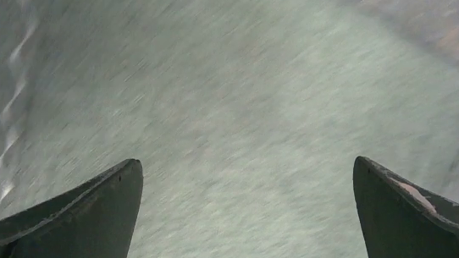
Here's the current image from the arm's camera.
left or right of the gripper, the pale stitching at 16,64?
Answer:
Left
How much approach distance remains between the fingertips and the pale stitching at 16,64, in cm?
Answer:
3.1 centimeters
